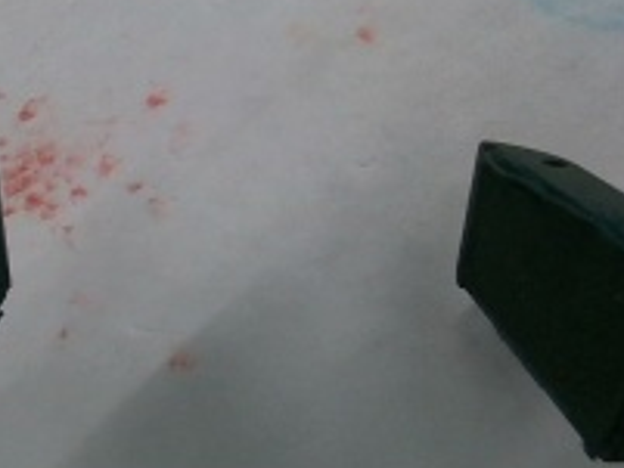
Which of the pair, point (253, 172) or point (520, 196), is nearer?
point (520, 196)

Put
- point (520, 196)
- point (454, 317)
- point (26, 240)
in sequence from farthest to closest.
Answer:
1. point (26, 240)
2. point (454, 317)
3. point (520, 196)

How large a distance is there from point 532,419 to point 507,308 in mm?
20

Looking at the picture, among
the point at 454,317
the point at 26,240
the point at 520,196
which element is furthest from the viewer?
the point at 26,240

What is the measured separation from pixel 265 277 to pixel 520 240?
46 millimetres

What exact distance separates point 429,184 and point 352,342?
1.24 inches

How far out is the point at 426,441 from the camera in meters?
0.11

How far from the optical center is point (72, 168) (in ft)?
0.46

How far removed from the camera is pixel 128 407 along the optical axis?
0.12 meters

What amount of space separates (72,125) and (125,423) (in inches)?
2.68

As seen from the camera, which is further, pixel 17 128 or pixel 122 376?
pixel 17 128

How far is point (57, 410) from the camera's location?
0.12 metres

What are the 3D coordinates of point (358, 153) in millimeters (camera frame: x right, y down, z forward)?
(8, -15, 128)

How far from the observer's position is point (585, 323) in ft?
0.27

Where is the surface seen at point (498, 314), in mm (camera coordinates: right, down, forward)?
(26, 11, 101)

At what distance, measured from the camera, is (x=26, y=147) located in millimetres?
144

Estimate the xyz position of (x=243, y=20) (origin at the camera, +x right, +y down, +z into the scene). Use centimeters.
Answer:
(-1.5, -4.7, 14.8)

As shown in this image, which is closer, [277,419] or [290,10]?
[277,419]

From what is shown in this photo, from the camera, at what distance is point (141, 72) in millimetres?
147

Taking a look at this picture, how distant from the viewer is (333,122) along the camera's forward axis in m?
0.13

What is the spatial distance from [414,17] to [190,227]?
62 millimetres

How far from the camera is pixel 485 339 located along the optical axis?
111 mm

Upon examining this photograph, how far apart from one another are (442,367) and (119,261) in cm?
6.2
